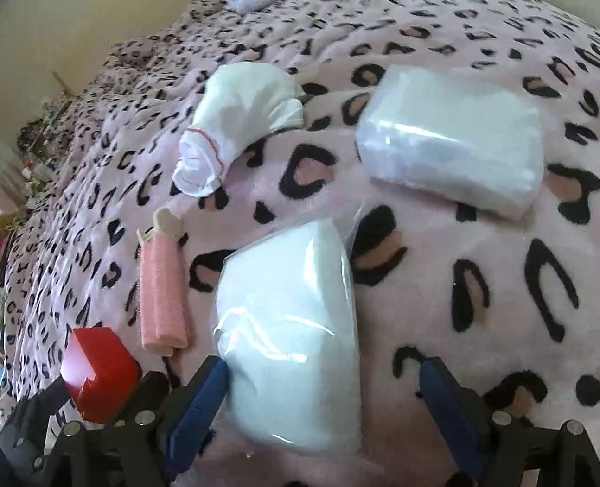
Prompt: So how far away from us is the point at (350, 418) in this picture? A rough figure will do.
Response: I'd say 9 centimetres.

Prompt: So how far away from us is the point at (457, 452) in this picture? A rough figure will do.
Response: I'd say 6 centimetres.

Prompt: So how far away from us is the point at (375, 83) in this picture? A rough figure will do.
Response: I'd say 18 centimetres.

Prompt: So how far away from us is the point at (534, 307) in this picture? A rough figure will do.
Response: I'd say 9 centimetres.

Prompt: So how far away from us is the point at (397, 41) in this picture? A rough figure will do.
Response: I'd say 20 centimetres.

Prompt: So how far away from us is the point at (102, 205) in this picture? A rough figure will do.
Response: I'd say 29 centimetres.

